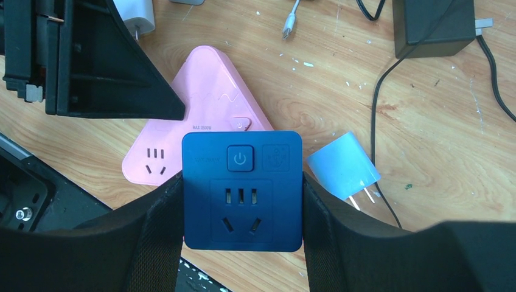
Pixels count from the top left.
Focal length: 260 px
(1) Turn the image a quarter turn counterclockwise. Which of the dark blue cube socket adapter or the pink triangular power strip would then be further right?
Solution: the dark blue cube socket adapter
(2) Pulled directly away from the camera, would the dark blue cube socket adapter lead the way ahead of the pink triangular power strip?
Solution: no
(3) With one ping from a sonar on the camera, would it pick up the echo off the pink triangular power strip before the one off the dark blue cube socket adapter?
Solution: no
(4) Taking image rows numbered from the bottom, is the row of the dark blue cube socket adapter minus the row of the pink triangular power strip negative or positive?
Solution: negative
